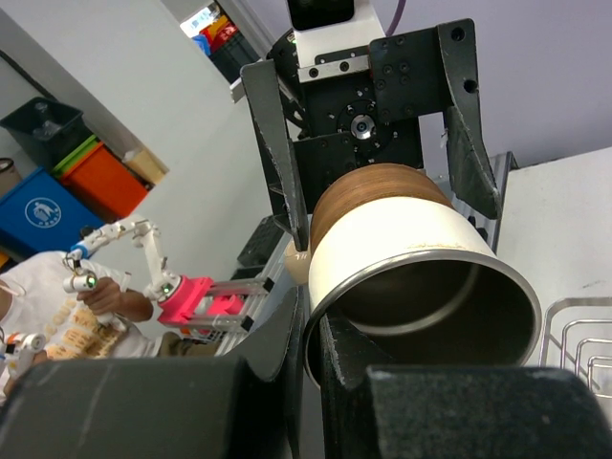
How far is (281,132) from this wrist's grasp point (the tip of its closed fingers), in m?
0.09

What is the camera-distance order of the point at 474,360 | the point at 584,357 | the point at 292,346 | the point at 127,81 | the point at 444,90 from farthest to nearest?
the point at 127,81
the point at 584,357
the point at 444,90
the point at 474,360
the point at 292,346

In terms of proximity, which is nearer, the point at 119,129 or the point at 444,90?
the point at 444,90

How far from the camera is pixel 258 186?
2.47 meters

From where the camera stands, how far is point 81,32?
70.82 inches

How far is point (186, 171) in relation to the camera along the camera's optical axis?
2136 millimetres

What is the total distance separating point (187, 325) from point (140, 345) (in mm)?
217

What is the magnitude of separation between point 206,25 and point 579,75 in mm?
2376

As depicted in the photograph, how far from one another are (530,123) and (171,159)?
1861 mm

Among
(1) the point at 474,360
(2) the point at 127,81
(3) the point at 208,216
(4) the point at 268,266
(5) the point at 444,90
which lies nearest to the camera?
(1) the point at 474,360

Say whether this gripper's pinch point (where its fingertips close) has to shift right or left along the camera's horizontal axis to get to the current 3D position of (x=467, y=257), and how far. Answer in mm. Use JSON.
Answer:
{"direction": "right", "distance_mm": 45}

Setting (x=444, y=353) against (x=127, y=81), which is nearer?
(x=444, y=353)

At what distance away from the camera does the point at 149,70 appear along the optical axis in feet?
6.60

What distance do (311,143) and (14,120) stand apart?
2109 mm

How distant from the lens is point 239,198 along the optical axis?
236.5 cm

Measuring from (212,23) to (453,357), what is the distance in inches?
107.29

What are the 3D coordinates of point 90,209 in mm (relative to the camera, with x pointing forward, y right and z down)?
(1912, -1145, -132)

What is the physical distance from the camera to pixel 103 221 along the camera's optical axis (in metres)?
1.92

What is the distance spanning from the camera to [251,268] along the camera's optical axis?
2155mm

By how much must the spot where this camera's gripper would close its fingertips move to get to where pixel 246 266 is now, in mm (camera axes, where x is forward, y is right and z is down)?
(2059, -394, 162)

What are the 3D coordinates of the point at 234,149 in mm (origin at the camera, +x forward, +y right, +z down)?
(2353, -494, -538)

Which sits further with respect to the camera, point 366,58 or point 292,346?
point 366,58

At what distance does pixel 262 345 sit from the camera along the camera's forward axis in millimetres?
85

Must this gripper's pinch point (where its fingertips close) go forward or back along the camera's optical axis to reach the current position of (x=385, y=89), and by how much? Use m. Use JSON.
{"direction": "forward", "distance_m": 0.081}

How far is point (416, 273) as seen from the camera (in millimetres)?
173

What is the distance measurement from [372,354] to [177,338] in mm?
1189

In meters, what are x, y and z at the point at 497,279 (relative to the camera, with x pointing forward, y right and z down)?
(0.139, 0.068, 0.016)
